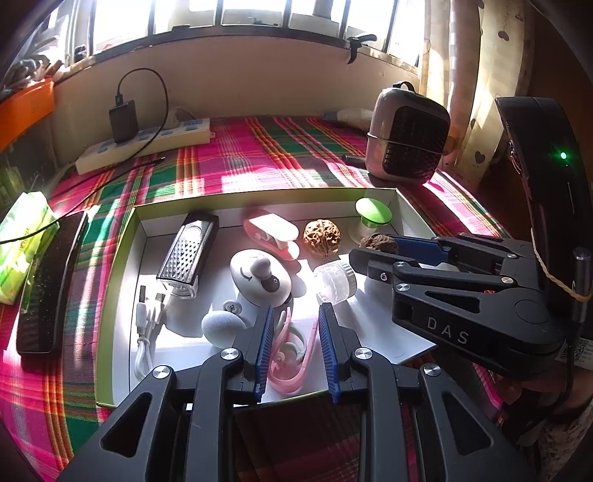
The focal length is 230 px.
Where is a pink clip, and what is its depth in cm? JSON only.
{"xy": [277, 235], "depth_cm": 16.0}
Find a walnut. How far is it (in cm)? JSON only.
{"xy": [322, 236], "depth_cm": 16.7}
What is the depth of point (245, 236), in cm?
18.6
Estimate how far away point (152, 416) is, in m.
0.043
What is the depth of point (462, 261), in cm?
13.1
